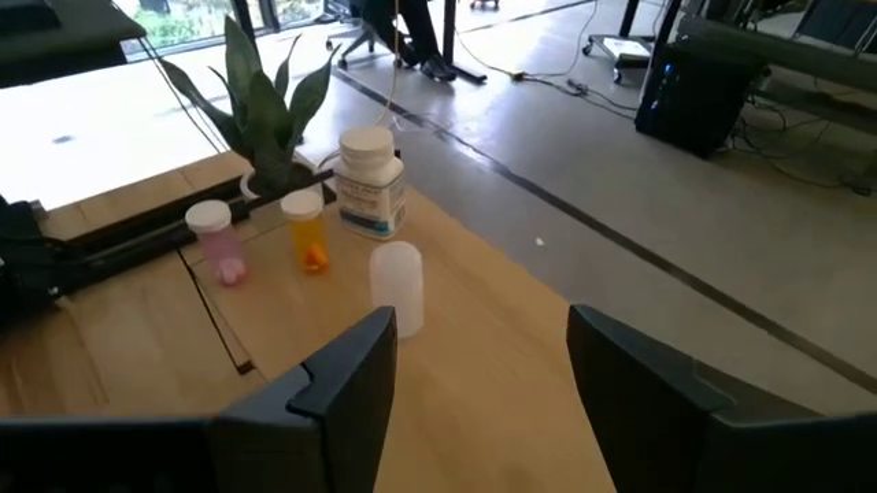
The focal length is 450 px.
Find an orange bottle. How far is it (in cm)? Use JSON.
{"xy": [307, 234], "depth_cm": 31.5}
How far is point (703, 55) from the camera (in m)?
2.25
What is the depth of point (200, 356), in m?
0.45
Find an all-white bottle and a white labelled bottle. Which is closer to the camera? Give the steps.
All-white bottle: at (398, 285), depth ≈ 26.8 cm
White labelled bottle: at (370, 184), depth ≈ 33.3 cm
Depths: 26.8 < 33.3
Answer: all-white bottle
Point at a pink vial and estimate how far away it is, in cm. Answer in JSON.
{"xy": [214, 240], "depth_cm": 29.5}
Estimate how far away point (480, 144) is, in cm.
242.3
